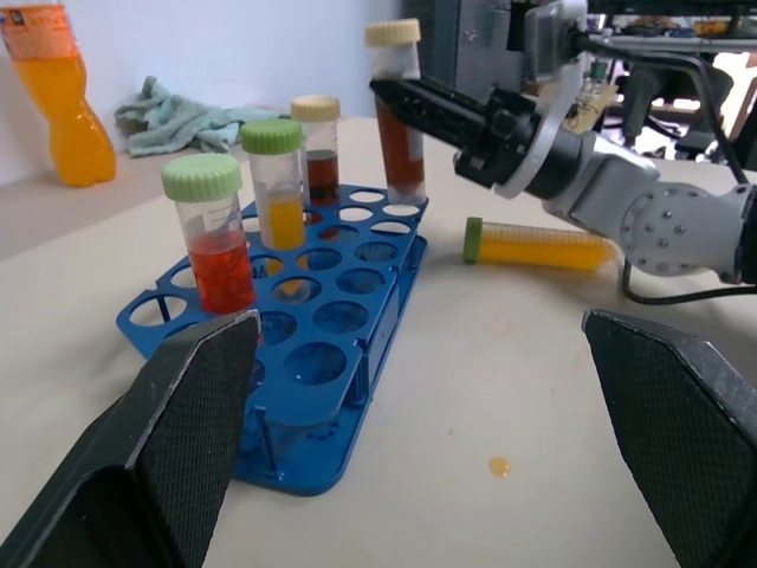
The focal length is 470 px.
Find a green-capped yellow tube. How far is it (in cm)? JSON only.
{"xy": [492, 243], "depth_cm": 35.3}
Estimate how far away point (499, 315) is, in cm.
30.7
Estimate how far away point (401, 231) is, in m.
0.331
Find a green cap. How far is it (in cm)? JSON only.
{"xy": [193, 178], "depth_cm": 19.6}
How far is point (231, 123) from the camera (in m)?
0.646
